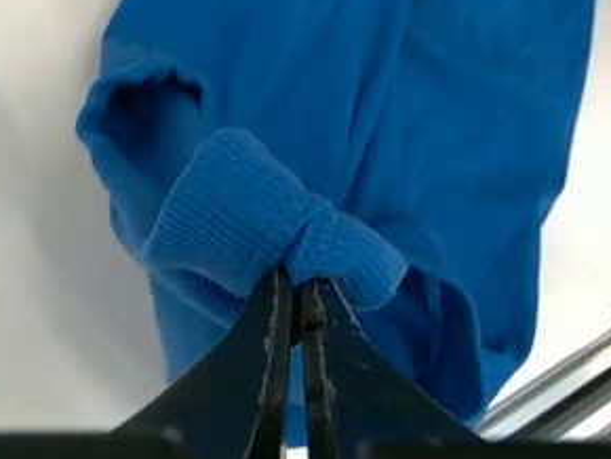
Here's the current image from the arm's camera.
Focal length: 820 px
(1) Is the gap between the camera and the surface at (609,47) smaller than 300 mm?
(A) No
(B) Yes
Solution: A
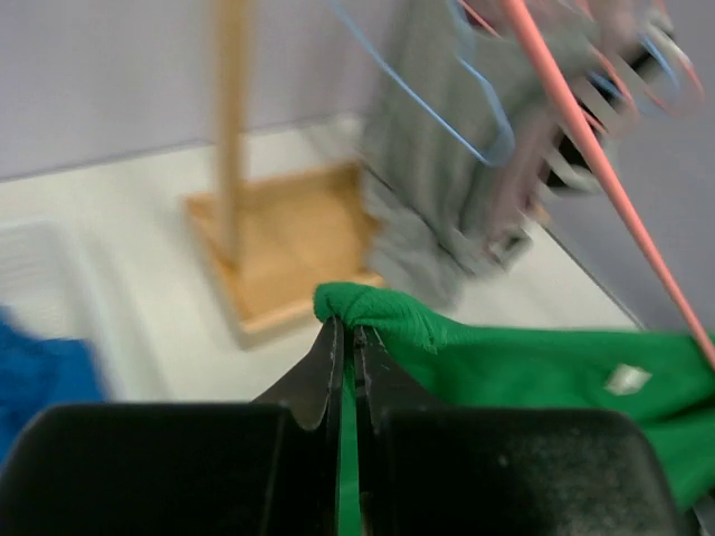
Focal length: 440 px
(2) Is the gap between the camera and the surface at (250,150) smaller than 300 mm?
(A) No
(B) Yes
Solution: A
